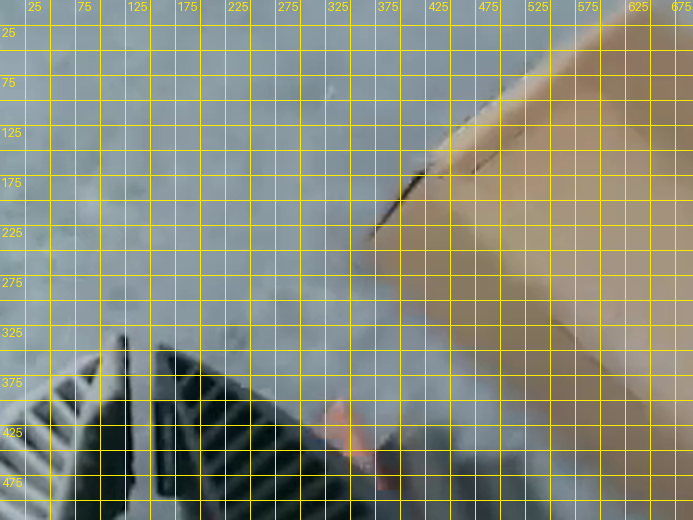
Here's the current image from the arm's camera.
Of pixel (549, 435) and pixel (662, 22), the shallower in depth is pixel (549, 435).
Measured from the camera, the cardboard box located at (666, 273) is 32.8 cm away.
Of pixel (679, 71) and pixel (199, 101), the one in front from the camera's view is pixel (199, 101).
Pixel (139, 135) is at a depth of 27.6 cm.
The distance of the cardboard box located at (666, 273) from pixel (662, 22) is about 9.1 cm.
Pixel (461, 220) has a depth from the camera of 24.8 cm.
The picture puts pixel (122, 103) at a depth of 28.0 cm.
